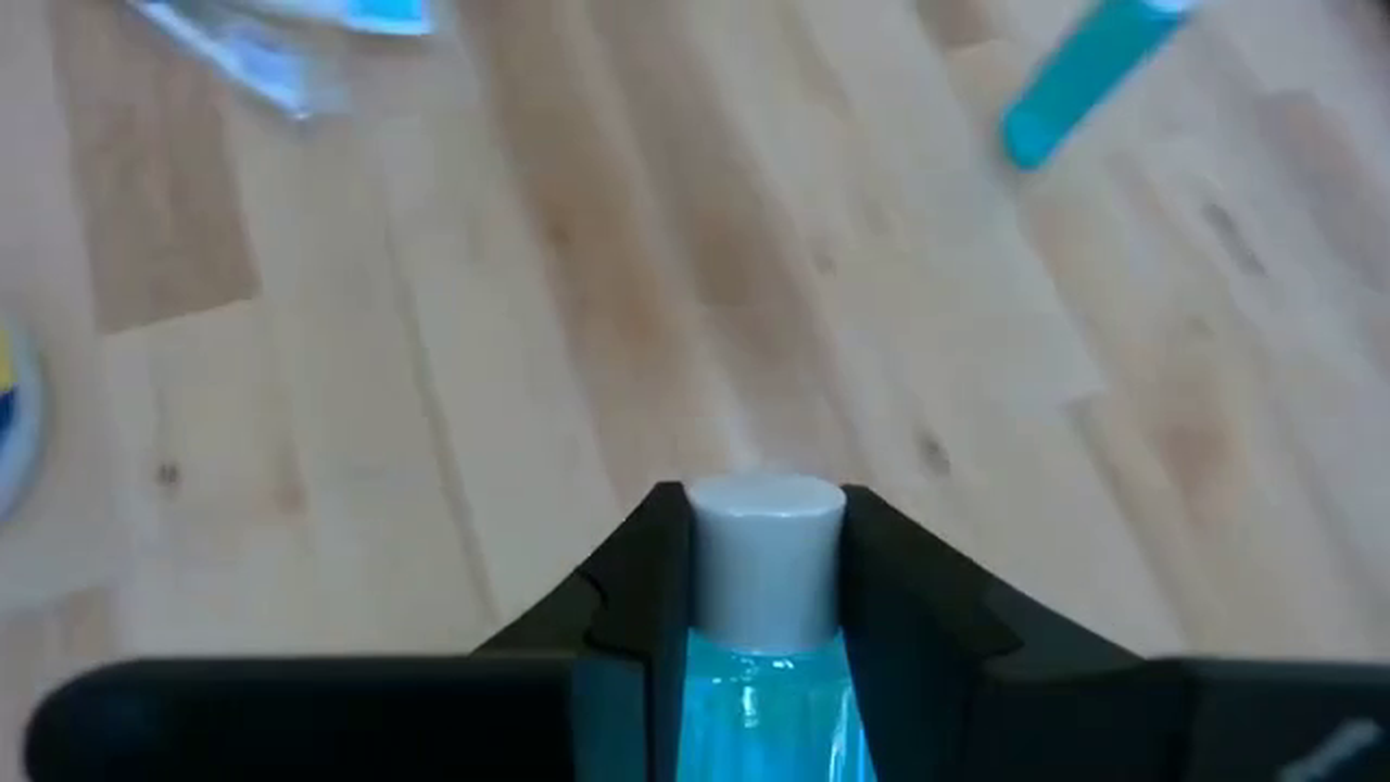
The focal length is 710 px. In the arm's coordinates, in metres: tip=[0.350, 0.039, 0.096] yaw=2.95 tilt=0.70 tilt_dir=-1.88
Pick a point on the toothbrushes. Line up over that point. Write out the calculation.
Toothbrushes: pixel (1087, 79)
Spot straight below the gripper: (763, 512)
Offset right in the image ~ 0.127 m
Offset up in the image ~ 0.159 m
Image right, in the arm's axes = (cos(yaw), sin(yaw)) = (cos(2.95), sin(2.95)) = (-0.982, 0.190)
Image up, in the arm's axes = (-sin(yaw), cos(yaw)) = (-0.190, -0.982)
Move = offset right * image right + offset up * image up = 0.127 * (-0.982, 0.190) + 0.159 * (-0.190, -0.982) = (-0.155, -0.132) m
Goal = tip + move = (0.350, 0.039) + (-0.155, -0.132) = (0.195, -0.093) m
Distance to move = sqrt((-0.155)**2 + (-0.132)**2) = 0.204 m
Lined up already (within 0.02 m)? 0.204 >= 0.02, so no
